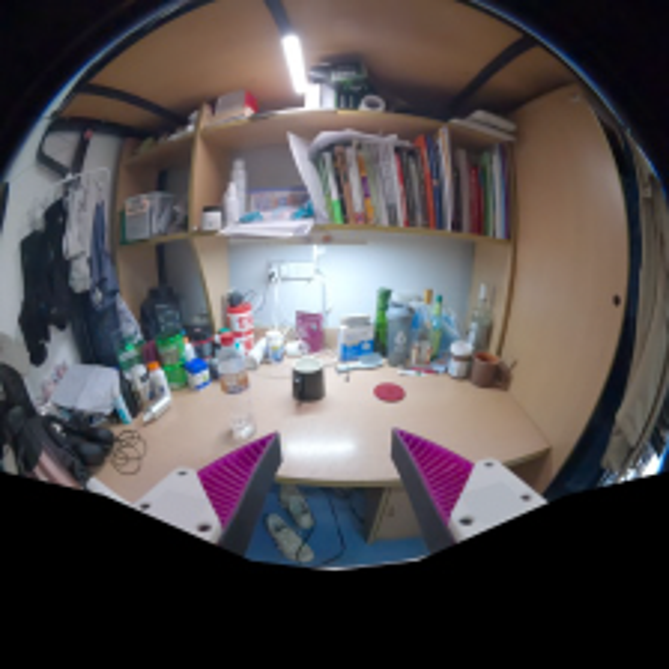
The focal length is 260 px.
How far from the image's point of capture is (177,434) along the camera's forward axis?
1.736 ft

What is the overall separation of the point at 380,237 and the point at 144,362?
3.390 ft

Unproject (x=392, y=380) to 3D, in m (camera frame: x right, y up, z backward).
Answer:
(0.184, -0.155, -0.827)

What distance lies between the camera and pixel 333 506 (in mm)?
1139

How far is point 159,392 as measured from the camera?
25.56 inches

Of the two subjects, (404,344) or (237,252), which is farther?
(237,252)

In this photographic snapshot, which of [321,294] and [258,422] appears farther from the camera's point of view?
[321,294]

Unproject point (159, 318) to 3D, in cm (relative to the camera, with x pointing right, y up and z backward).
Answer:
(-65.9, 5.6, -81.1)

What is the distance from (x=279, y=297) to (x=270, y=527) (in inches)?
41.86

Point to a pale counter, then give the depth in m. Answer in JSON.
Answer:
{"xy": [330, 434], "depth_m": 0.588}

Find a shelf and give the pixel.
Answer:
(359, 234)

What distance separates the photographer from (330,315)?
1165 millimetres

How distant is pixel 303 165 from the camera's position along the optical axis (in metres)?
0.642

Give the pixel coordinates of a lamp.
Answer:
(297, 58)

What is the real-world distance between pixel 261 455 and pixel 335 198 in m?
0.733

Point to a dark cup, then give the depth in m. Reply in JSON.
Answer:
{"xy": [309, 383], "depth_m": 0.702}

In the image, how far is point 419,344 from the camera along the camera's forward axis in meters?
0.869

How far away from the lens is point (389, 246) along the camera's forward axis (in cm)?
104.9

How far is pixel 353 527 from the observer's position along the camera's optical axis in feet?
3.347

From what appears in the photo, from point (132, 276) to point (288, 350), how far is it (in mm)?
756
